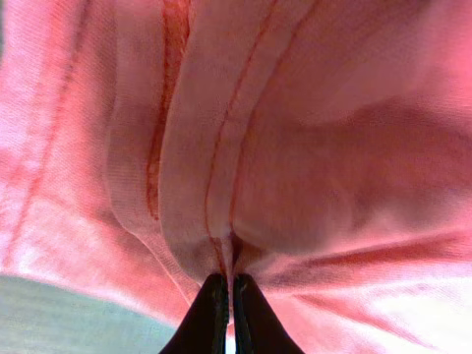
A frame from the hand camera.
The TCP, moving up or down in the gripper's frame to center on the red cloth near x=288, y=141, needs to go 4 cm up.
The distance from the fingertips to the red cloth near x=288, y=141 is 5 cm.
